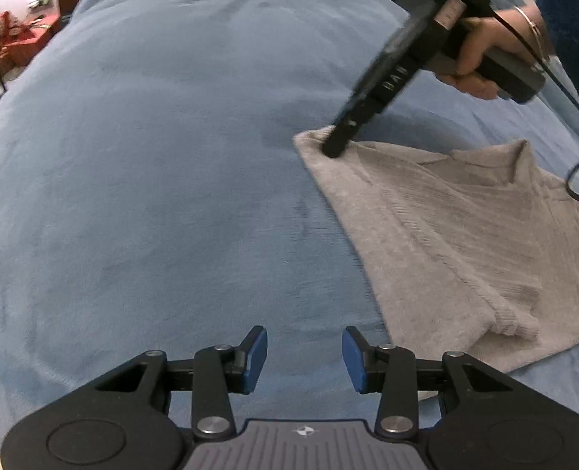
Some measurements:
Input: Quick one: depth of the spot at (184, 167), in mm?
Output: 216mm
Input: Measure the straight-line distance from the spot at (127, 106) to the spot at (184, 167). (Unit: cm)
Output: 9cm
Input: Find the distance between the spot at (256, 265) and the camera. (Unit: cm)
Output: 20cm
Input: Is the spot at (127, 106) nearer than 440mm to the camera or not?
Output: Yes
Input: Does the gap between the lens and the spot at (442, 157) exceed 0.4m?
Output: No
